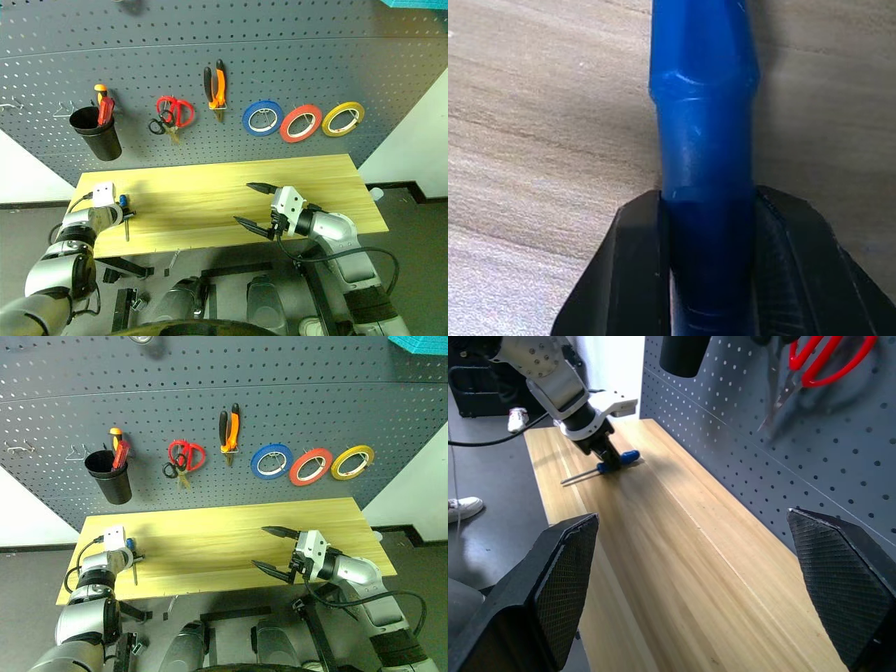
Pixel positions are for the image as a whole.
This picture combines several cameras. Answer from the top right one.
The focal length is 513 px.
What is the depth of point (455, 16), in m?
0.111
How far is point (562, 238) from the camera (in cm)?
10.8
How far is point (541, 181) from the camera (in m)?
0.109
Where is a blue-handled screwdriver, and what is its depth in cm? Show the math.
Pixel: (702, 106)
Edges: (662, 163), (751, 161)
Size in the image = sqrt((751 - 662)^2 + (163 - 161)^2) = 89 px
True size: about 1.6 cm
Depth = focal length * true size / size in the image = 513 * 1.6 / 89 = 9.2 cm
